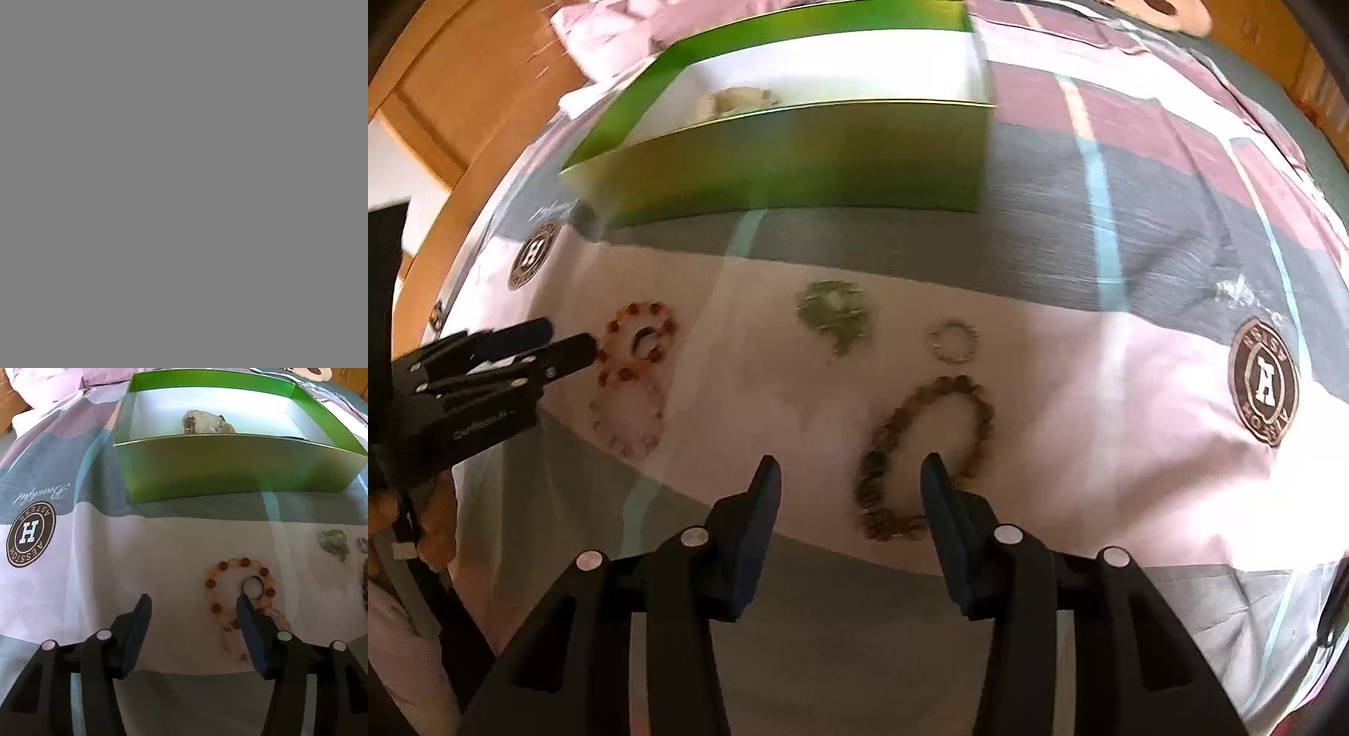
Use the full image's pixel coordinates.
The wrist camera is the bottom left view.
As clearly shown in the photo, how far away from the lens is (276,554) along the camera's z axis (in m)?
0.162

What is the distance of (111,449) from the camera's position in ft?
0.698

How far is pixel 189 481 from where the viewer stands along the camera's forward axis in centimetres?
16.3

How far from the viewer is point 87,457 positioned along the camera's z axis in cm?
19.0

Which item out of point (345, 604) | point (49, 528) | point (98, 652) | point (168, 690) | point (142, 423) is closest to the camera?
point (98, 652)

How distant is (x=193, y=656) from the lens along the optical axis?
0.130 m

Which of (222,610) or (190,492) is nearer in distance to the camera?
(222,610)

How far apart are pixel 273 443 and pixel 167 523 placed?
0.114 metres

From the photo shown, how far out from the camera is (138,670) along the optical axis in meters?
0.124

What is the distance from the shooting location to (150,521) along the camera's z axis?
174 millimetres

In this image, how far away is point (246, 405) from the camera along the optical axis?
25.6 cm

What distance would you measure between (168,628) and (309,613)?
0.121 meters

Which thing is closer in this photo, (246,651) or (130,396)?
(246,651)

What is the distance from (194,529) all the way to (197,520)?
0.034 ft

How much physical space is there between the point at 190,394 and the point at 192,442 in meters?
0.205

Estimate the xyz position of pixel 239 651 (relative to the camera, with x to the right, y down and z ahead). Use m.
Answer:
(0.041, 0.076, 0.132)

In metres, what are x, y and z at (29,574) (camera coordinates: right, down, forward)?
(-0.156, 0.024, 0.152)
